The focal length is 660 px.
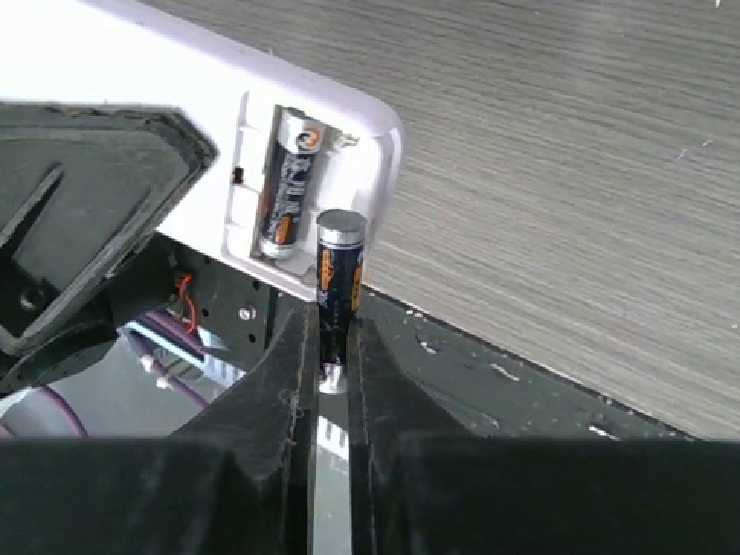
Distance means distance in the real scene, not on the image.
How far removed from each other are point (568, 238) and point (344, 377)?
193 millimetres

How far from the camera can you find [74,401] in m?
0.599

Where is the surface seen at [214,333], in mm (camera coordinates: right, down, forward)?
(-103, 36, 435)

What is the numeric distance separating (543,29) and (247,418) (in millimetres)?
228

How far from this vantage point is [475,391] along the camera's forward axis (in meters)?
0.352

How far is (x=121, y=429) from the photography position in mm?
572

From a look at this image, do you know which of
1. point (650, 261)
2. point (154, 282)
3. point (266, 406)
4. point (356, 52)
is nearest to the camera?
point (266, 406)

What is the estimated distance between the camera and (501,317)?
326 mm

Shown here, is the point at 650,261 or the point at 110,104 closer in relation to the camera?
the point at 110,104

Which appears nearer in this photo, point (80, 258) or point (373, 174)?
point (373, 174)

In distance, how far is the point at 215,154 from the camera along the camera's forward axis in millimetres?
147

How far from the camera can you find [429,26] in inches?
11.25

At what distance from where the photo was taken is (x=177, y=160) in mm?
142

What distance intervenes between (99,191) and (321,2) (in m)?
0.195

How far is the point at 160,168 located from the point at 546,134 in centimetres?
18.4

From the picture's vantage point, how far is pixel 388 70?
305 mm

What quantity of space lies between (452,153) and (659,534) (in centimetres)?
28.2

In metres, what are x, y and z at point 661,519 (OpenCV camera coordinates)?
(0.014, 0.012, 0.032)

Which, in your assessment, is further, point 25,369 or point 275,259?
point 25,369

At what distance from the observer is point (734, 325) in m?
0.270

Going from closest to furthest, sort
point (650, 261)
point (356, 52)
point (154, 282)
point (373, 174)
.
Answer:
point (373, 174) → point (650, 261) → point (356, 52) → point (154, 282)

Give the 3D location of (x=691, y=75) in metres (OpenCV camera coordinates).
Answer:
(0.118, -0.074, 0.242)

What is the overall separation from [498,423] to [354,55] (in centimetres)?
20.1
